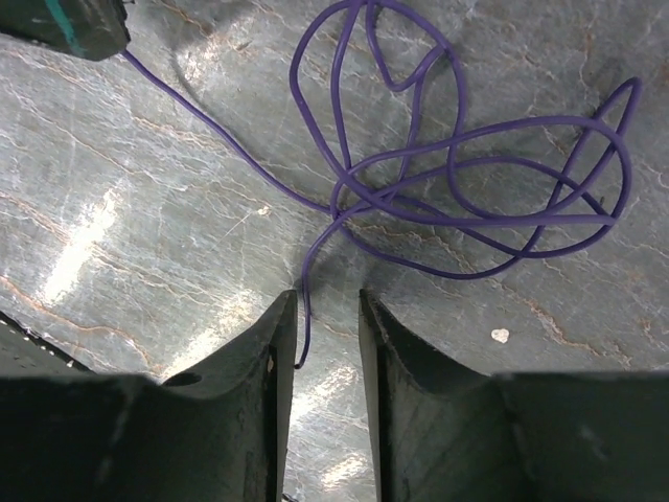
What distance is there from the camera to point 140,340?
0.176 metres

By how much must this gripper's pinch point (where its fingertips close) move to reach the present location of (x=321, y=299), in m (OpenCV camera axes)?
(-0.002, 0.000, 0.005)

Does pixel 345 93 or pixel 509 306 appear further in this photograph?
pixel 509 306

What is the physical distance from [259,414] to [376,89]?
0.300 feet

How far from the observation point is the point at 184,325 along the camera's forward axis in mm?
169

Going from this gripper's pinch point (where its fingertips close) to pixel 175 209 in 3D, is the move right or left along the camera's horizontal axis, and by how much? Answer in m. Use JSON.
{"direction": "left", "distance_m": 0.053}

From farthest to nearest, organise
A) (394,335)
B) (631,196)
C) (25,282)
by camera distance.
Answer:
(25,282), (631,196), (394,335)

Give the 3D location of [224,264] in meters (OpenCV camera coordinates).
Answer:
(-0.040, 0.005, 0.152)

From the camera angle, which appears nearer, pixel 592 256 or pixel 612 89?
pixel 612 89

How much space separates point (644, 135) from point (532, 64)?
1.52 inches

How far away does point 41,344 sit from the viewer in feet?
0.607

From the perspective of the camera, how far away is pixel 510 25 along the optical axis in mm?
105

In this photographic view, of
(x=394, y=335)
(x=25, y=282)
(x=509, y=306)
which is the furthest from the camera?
(x=25, y=282)

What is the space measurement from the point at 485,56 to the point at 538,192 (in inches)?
1.73

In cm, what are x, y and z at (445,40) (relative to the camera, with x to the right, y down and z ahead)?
(3.0, -5.6, 10.7)

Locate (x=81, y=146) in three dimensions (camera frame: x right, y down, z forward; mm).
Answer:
(-85, -35, 136)

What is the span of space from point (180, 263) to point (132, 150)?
0.044 meters

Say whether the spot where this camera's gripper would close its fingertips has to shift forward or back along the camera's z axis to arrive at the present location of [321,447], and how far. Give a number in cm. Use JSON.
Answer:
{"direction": "forward", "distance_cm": 4.7}

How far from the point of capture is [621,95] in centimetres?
11.0

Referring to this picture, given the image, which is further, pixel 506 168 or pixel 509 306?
pixel 509 306

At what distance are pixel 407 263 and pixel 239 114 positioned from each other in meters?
0.072

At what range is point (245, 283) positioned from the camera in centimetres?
15.5

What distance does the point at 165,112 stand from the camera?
0.416ft

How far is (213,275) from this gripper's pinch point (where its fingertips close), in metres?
0.044

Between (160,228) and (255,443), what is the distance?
10.4 centimetres

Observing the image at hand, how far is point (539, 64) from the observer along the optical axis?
4.27 inches

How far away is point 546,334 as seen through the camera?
150 millimetres
